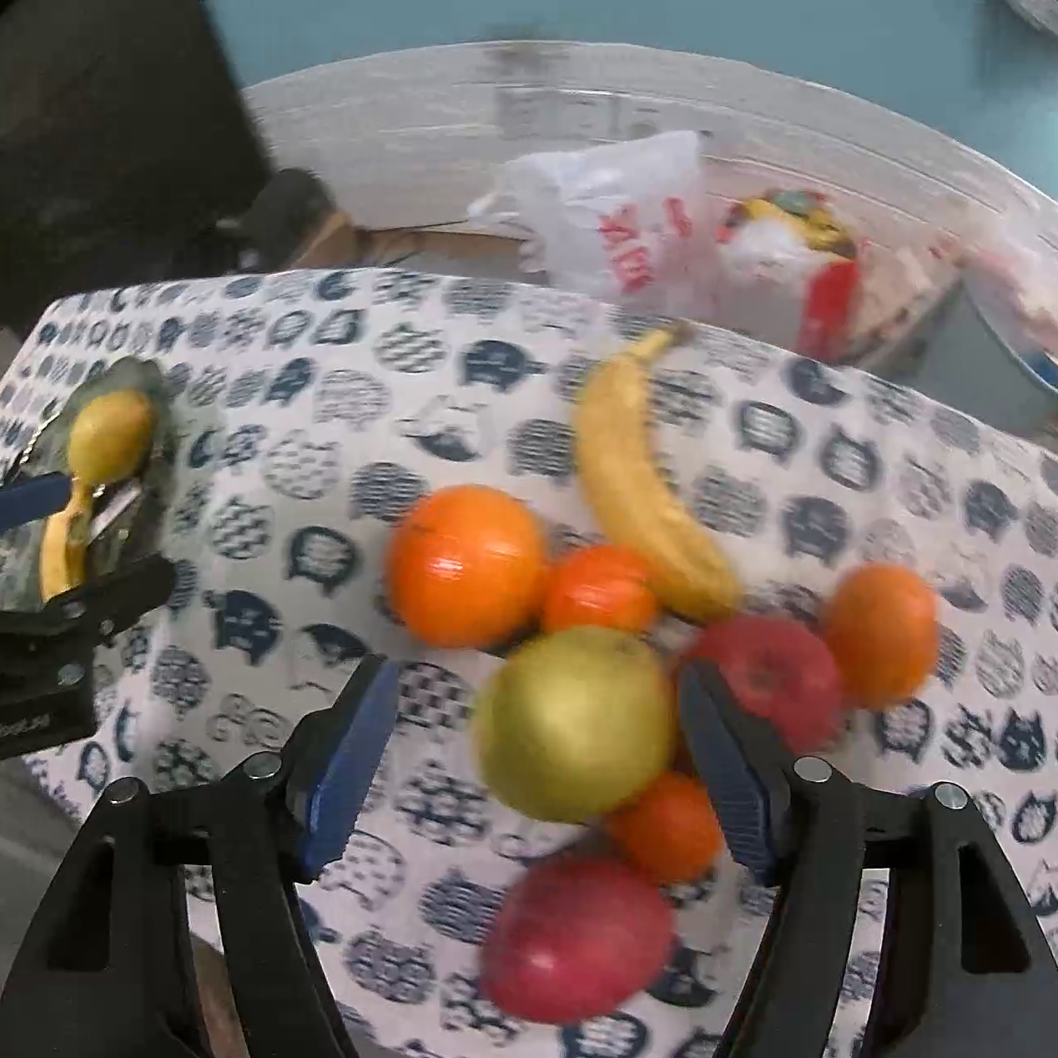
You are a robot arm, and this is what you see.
Input: need width of the orange seen at (468, 566)
(Unit: inches)
Output: About 2.5 inches
Input: Please report the distance between the lens and the red apple seen at (778, 668). (Unit: inches)
Output: About 6.5 inches
Input: Estimate the camera's range to the cat-print cloth seen at (329, 397). (Unit: inches)
Output: About 10.3 inches
Input: Give the 3D distance separating the white plastic bag seen at (622, 220) and the orange seen at (468, 566). (Unit: inches)
Output: About 22.1 inches
